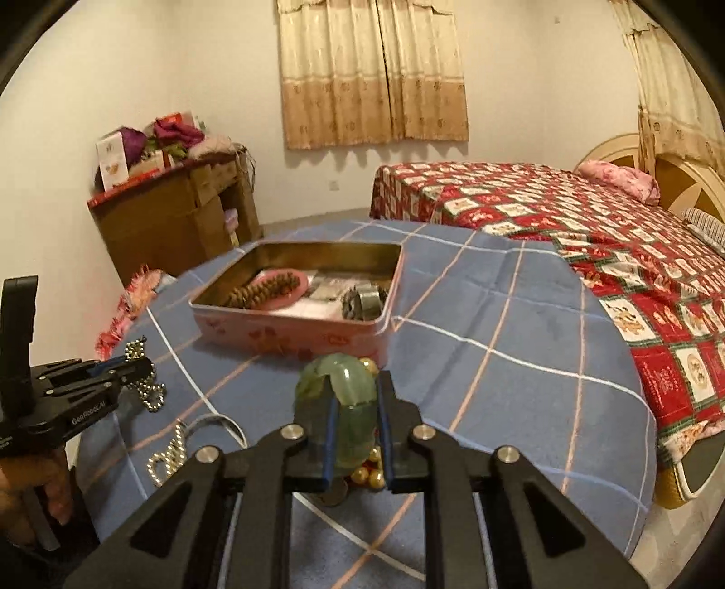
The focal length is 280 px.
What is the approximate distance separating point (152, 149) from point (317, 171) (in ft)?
4.37

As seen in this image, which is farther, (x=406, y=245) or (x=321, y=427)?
(x=406, y=245)

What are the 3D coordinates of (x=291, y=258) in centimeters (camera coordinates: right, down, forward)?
(-8.3, -6.8, 36.0)

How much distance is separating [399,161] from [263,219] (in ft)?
4.12

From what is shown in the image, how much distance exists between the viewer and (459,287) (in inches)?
11.99

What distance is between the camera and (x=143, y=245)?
100.3 centimetres

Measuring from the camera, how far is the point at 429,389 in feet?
0.65

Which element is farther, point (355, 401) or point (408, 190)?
point (408, 190)

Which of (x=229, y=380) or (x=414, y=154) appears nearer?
(x=229, y=380)

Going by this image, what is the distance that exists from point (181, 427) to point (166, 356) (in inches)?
4.23

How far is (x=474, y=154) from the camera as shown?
6.754 ft

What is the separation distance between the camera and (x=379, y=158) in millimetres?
2042

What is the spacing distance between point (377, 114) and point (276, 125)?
0.79 m

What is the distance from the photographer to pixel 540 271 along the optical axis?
0.28m

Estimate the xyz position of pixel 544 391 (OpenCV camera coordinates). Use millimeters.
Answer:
(148, 64, 172)

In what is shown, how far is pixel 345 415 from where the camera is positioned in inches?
3.73

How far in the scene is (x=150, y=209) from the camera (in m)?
0.92
